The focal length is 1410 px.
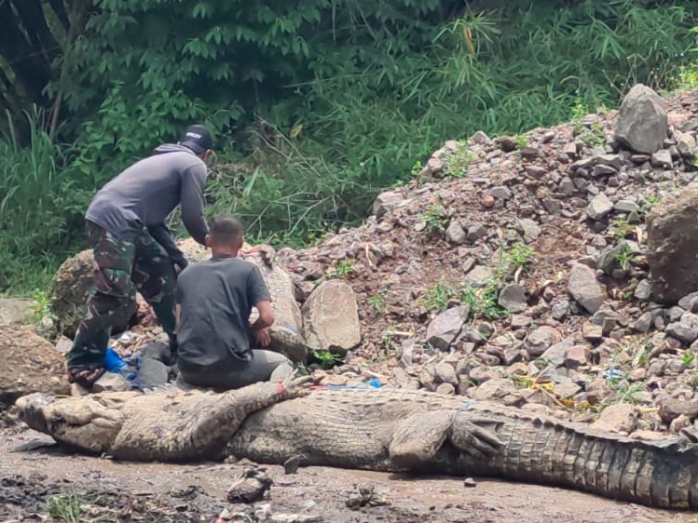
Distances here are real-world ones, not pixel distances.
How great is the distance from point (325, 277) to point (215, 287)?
199 cm

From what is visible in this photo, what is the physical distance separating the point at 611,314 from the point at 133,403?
120 inches

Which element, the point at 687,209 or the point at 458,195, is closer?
the point at 687,209

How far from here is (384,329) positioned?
9401 millimetres

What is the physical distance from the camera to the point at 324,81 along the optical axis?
585 inches

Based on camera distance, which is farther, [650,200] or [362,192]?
[362,192]

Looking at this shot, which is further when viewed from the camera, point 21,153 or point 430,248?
point 21,153

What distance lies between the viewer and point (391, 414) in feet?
22.7

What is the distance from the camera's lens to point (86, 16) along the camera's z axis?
16.6 m

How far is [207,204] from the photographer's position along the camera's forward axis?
13.7 metres

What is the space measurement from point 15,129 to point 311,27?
13.0 feet

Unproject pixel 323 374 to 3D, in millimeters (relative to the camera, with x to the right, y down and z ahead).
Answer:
(-157, 704, 8730)

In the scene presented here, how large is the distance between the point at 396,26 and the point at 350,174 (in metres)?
2.96

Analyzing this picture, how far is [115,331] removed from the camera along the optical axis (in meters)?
9.40

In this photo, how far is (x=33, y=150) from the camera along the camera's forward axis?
15.6 m

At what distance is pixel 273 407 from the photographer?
724 centimetres

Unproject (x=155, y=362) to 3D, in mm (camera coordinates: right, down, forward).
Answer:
(-1184, 617, 8543)

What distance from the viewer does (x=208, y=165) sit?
14.4 meters

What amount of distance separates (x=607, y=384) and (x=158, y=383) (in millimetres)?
2633

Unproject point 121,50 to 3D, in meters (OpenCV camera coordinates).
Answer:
(-2.43, -2.25, 15.02)

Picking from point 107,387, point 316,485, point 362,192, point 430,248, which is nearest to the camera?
point 316,485

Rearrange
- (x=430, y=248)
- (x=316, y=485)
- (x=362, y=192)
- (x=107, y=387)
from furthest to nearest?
(x=362, y=192)
(x=430, y=248)
(x=107, y=387)
(x=316, y=485)

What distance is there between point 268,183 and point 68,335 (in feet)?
13.2
